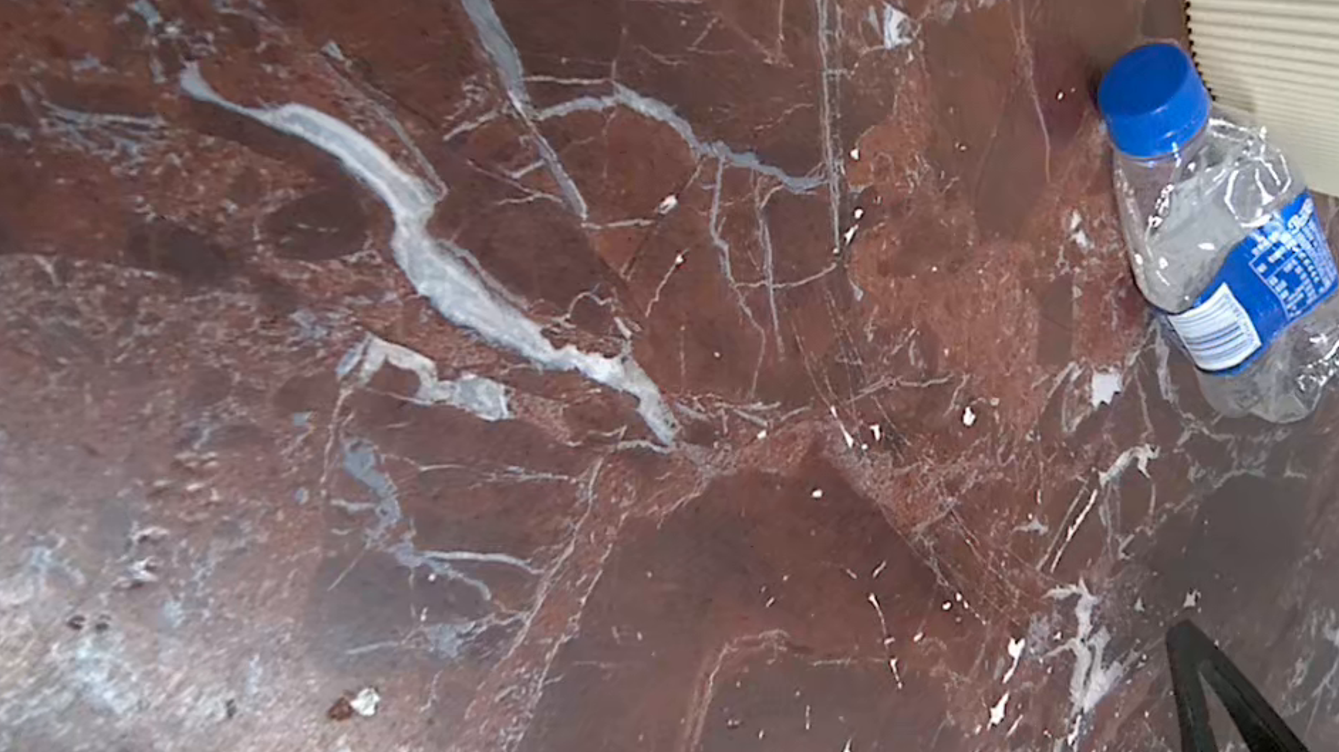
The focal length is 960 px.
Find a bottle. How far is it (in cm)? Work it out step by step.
Pixel: (1244, 287)
Opposite edges: (1137, 282), (1301, 183)
Size in pixels = √((1301 − 1137)² + (282 − 183)²) = 192 px
Real size ≈ 6.4 cm
Depth = focal length × real size ÷ size in pixels = 960 × 6.4 ÷ 192 = 32.0 cm
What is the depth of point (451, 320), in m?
0.196
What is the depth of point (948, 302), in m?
0.294
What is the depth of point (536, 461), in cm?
21.6
